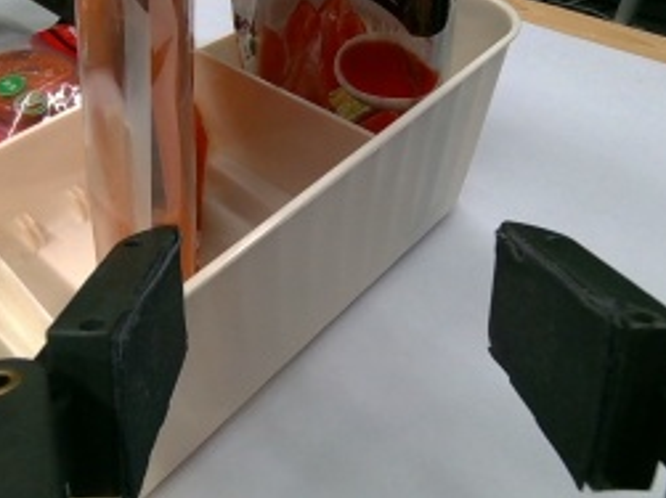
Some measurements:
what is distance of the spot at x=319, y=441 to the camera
Roughly 20.0 cm.
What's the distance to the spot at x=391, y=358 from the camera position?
Roughly 22.2 cm.
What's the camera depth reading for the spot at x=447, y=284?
24.7 cm.
